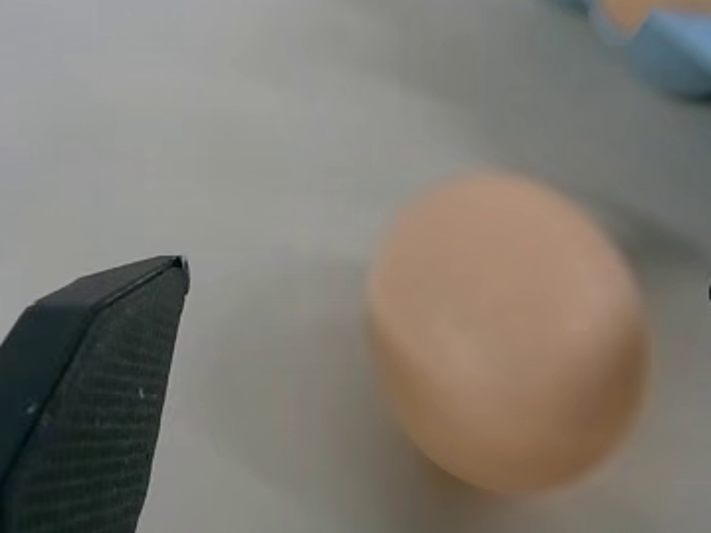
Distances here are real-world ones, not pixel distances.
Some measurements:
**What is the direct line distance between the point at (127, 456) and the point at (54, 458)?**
In the real scene, the point at (127, 456) and the point at (54, 458) are separated by 18mm, point to point.

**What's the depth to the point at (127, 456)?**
The point at (127, 456) appears at a camera distance of 83mm.

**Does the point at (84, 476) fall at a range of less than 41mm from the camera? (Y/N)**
N

